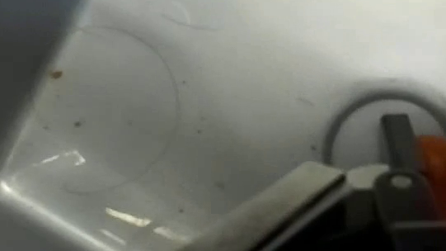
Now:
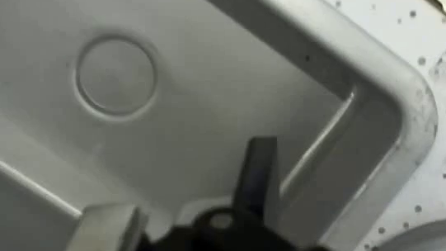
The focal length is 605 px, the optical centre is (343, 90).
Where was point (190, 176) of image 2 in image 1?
out of view
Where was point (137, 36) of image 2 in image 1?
[420, 92]
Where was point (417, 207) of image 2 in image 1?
out of view
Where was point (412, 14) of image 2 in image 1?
out of view
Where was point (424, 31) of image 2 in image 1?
out of view
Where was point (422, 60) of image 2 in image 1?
out of view
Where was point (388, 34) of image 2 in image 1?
out of view
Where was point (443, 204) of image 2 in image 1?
out of view
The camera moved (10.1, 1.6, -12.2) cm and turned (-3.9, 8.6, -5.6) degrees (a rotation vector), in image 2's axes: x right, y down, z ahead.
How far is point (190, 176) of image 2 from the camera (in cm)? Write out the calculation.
Match in image 1: out of view, so can't triangulate
Depth: about 32.0 cm
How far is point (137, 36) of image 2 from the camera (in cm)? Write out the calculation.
Match in image 1: (420, 92)
Lens distortion: small
Corrected for the turn = (420, 92) rotated by (3.9, -8.6, 5.6) degrees = (330, 54)
Parallax in x = 330 - 137 = 193 px
Pixels from centre = 330 - 343 = -13 px
Depth = (focal length * move right - pixels from centre * move ahead) / parallax = (605 * 10.1 - (-13) * (-12.2)) / 193 = (6110.5 - 158.6) / 193 = 5951.9 / 193 = 30.8 cm
